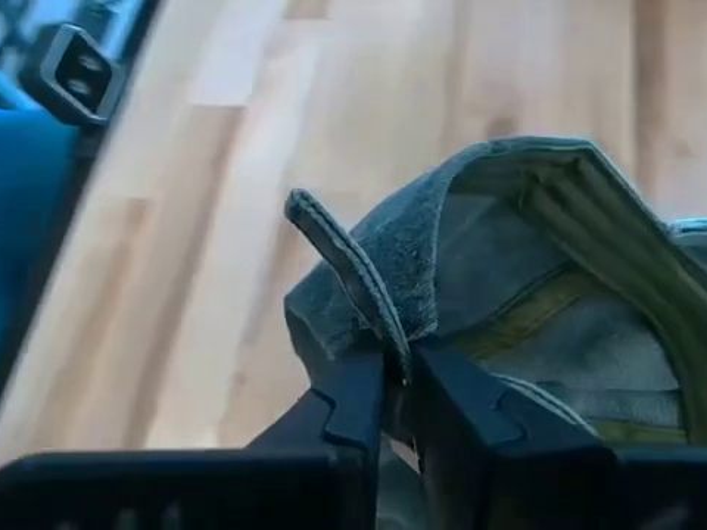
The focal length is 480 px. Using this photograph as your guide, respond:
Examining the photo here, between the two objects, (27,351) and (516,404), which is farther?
(27,351)

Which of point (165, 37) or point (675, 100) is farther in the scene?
point (165, 37)

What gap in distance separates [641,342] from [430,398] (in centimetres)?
12.8

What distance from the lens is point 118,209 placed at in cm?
29.4

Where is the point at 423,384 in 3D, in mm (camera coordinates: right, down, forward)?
(13, 22, 87)

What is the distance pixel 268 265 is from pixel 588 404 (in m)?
0.164

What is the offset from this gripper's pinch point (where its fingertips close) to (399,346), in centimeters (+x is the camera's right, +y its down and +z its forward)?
(-0.2, -0.3, -1.2)

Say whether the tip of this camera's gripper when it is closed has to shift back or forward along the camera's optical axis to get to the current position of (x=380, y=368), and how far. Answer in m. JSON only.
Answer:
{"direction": "back", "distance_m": 0.026}

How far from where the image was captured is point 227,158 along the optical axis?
290 millimetres

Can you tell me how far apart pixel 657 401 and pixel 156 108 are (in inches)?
12.73

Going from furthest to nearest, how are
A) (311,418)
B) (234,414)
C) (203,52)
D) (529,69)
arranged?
1. (203,52)
2. (529,69)
3. (234,414)
4. (311,418)

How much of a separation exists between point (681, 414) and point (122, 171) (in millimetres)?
320

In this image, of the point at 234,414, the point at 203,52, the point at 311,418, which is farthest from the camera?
the point at 203,52

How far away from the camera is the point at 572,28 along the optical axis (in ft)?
0.889

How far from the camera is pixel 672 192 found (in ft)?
0.735

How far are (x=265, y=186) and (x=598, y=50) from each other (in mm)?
200

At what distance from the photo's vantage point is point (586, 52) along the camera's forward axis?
0.863 feet

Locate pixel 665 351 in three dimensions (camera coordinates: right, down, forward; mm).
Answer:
(114, 31, 172)

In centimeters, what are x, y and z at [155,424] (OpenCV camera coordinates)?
(-10.0, 8.0, 23.9)

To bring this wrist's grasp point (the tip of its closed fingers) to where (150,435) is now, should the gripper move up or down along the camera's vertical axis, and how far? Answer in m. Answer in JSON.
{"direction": "down", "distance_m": 0.066}

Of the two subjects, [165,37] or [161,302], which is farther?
[165,37]

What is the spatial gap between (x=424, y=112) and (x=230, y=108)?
124 mm

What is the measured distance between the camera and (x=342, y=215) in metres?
0.258

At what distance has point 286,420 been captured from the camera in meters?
0.065

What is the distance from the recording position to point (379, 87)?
285 millimetres

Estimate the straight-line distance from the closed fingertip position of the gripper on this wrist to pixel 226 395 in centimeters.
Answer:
15.4

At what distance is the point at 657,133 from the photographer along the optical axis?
237 mm
